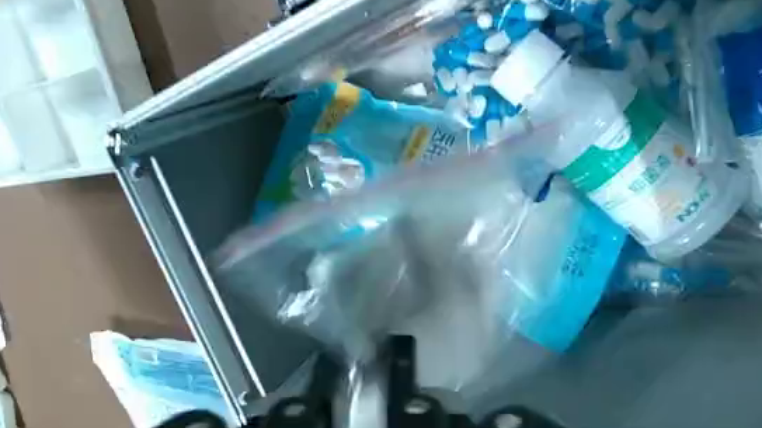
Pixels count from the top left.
Reaching the bottle at <625, 153> means the fingers travel 9 centimetres right, 6 centimetres up and 5 centimetres forward.
